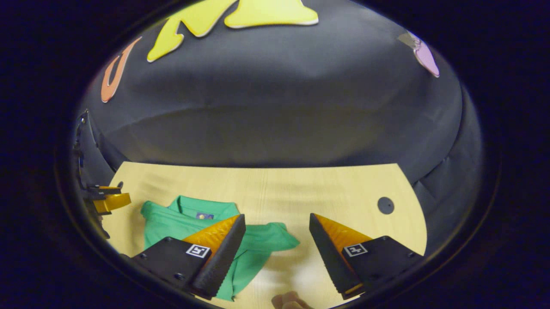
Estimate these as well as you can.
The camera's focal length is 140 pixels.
The surface at column 270, row 219 and the surface at column 328, row 62: which of them is farther from the lens?
Answer:
The surface at column 270, row 219.
how much deeper in the frame is the surface at column 271, row 139 than the surface at column 338, row 251
(in inches)
Answer:
8.2 in.
Along the viewing direction, how far away is the covered round port at column 385, row 206? (in inches)
Answer:
8.6 in.
